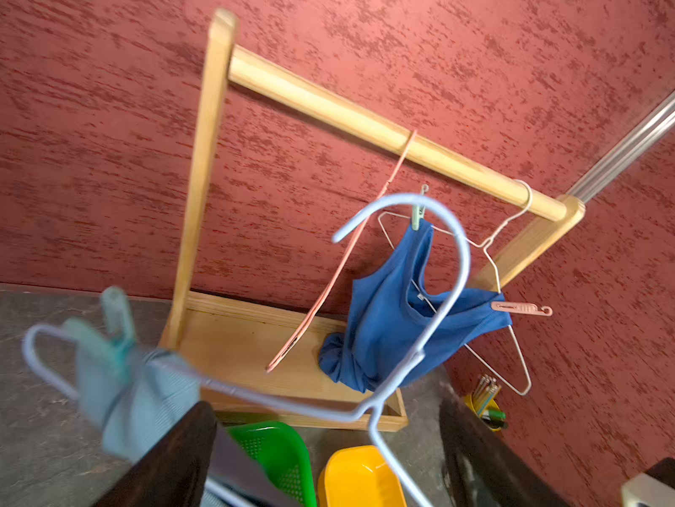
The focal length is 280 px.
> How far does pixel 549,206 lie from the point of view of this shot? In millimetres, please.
Its depth is about 437 mm.
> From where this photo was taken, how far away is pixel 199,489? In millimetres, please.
The camera is 83 mm from pixel 199,489.
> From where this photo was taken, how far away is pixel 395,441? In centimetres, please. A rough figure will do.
70 cm, roughly.
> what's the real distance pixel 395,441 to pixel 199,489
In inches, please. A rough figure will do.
Around 29 in.
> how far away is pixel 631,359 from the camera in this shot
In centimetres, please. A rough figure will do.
That's 61 cm.
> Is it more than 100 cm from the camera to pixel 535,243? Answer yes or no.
No.
